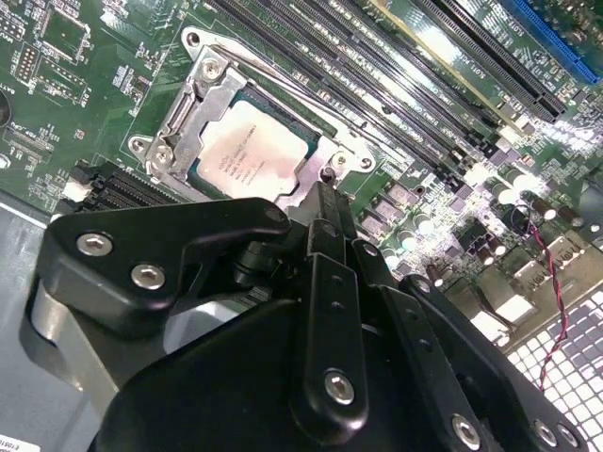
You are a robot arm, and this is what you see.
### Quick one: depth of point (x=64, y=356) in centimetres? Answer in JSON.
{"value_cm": 7.1}

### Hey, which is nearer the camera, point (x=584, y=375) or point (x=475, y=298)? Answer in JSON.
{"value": "point (x=584, y=375)"}

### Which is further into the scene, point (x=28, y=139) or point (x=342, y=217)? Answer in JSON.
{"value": "point (x=28, y=139)"}

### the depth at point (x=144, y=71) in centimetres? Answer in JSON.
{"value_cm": 16.4}

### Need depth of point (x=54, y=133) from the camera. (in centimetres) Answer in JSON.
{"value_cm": 17.8}

